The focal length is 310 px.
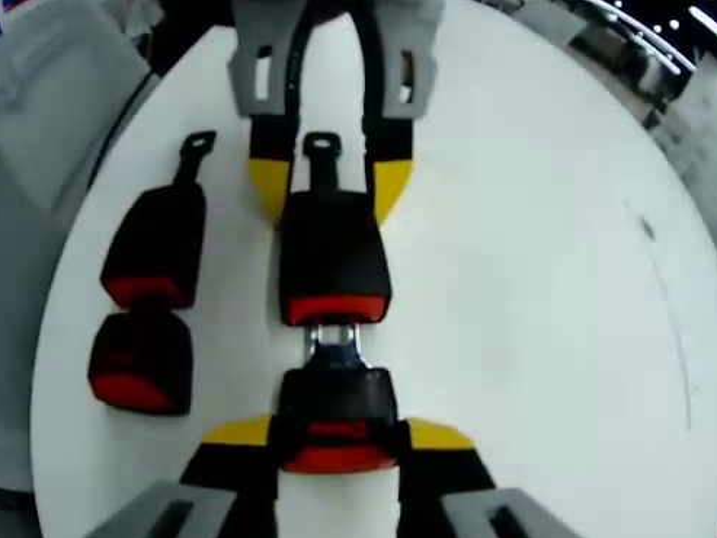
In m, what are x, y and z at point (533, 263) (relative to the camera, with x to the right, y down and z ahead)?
(0.127, -0.005, 0.197)

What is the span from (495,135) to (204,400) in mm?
333

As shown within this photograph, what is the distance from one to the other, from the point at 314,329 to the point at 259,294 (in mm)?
39

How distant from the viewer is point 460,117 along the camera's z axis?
0.282m

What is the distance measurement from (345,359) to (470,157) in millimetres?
207

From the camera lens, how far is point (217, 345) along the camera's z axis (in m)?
0.140

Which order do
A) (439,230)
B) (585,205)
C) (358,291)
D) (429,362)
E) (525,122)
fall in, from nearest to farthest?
(358,291), (429,362), (439,230), (585,205), (525,122)

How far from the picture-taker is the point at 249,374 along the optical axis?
13.6 centimetres

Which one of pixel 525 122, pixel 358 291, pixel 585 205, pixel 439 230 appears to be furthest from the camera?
pixel 525 122

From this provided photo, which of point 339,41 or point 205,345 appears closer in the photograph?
point 205,345

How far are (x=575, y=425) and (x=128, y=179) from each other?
36.7 centimetres

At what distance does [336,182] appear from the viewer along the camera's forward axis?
0.196m

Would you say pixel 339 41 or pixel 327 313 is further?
pixel 339 41

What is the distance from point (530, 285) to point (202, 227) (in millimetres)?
212

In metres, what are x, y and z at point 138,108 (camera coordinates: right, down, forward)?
(-0.238, -0.187, 0.244)

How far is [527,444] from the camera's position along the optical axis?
0.442 feet

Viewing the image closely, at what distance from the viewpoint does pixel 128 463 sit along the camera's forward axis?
0.324 feet

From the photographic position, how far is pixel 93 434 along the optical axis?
0.100 metres

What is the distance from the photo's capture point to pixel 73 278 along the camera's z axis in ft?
0.460

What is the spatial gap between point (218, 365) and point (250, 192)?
0.373 ft

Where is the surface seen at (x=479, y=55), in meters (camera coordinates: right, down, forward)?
(0.232, -0.393, 0.436)

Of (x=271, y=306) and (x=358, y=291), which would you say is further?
(x=271, y=306)

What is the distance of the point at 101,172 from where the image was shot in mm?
188
